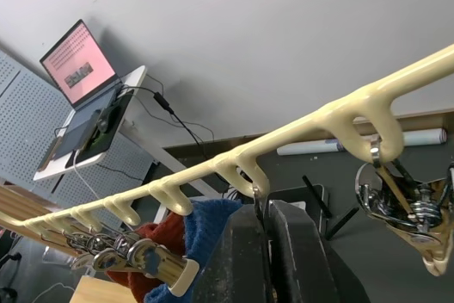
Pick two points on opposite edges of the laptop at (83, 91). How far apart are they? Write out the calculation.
Actual span ≈ 37.4 cm
Edges: (74, 25), (89, 133)
Span in pixels = √((89 − 74)² + (133 − 25)²) = 109 px
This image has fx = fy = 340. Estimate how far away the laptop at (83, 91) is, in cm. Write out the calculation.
Depth = focal length × actual span ÷ span in pixels = 340 × 37.4 ÷ 109 = 116.7 cm
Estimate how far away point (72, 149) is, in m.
1.172
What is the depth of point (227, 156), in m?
0.103
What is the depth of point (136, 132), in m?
1.120
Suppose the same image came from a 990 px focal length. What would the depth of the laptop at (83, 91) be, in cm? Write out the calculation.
Depth = focal length × actual span ÷ span in pixels = 990 × 37.4 ÷ 109 = 339.7 cm
